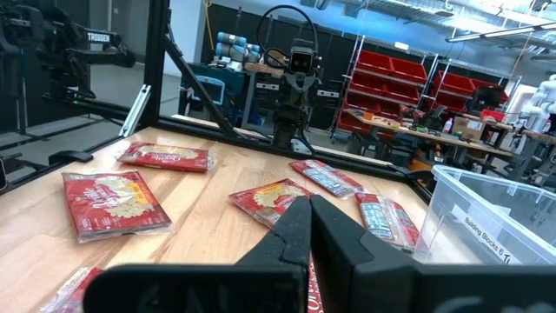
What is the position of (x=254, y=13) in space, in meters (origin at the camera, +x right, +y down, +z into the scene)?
(-0.403, -2.285, 4.442)

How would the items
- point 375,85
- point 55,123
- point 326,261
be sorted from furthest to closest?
point 375,85 > point 55,123 > point 326,261

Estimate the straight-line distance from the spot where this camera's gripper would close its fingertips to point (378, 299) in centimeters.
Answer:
6.2

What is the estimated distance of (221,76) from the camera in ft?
8.663

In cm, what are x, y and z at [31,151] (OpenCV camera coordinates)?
(-186.9, -4.7, 210.3)

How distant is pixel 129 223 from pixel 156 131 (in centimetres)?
41.8

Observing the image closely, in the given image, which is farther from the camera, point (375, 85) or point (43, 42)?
point (375, 85)

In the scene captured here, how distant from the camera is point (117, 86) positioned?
3414 millimetres

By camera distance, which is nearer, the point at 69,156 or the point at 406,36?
the point at 69,156

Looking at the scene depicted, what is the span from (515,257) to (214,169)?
47.7cm

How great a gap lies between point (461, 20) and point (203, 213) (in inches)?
211.40

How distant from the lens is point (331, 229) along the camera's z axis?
0.076 meters

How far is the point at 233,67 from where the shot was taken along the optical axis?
8.918 ft

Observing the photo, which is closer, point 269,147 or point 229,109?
point 269,147

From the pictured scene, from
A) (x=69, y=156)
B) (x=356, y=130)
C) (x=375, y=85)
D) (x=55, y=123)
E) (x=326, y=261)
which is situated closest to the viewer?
(x=326, y=261)

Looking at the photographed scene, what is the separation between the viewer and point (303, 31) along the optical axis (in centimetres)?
430.0

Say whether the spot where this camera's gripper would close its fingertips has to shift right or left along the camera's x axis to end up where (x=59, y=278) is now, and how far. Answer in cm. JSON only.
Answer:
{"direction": "left", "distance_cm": 21.9}

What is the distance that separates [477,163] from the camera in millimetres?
3515

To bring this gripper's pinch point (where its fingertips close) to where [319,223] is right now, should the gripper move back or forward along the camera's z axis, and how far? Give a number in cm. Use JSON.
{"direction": "back", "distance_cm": 2.6}

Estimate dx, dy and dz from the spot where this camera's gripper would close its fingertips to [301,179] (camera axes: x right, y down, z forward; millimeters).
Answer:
(37, 30, 523)

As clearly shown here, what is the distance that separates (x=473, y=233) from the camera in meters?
0.310

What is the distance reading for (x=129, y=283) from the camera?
3.5 centimetres

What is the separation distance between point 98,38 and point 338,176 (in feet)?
2.488

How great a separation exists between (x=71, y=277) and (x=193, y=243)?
0.414 ft

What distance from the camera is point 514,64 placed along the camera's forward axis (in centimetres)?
445.2

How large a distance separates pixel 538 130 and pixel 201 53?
451.1 centimetres

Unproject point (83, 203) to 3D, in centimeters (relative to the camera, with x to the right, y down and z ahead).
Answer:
(-24.9, 5.9, 35.6)
